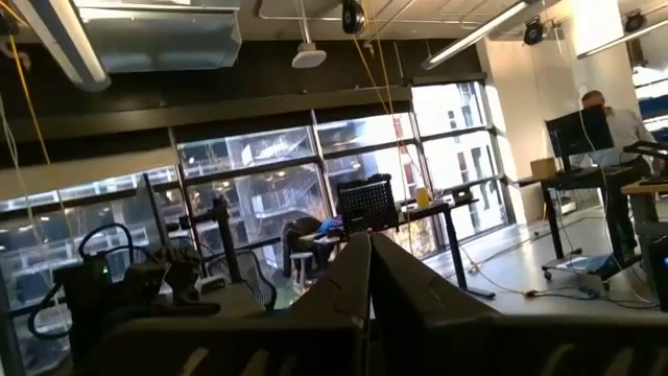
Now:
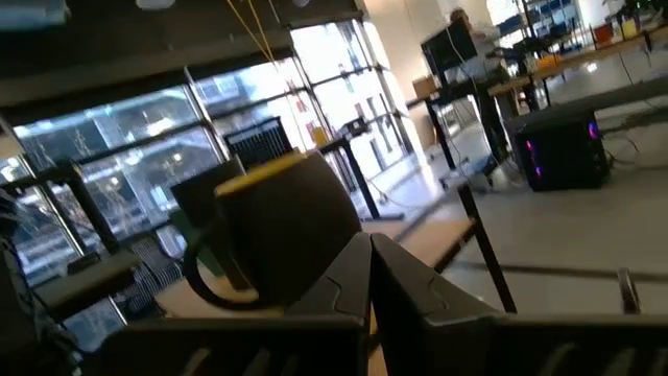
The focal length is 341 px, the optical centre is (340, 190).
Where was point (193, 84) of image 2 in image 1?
[316, 125]
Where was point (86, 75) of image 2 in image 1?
[234, 108]
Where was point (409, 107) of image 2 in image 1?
[522, 184]
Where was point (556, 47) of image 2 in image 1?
out of view
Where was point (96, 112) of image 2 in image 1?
[233, 137]
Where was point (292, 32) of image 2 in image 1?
[413, 89]
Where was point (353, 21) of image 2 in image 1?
[475, 83]
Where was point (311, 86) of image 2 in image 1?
[421, 139]
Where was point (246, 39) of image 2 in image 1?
[370, 91]
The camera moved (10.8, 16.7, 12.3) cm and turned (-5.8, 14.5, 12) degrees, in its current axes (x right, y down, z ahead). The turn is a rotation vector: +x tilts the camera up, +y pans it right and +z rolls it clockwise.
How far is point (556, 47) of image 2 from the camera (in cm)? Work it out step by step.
Same point in image 1: out of view, so can't triangulate
Depth by eye ≈ 265.8 cm
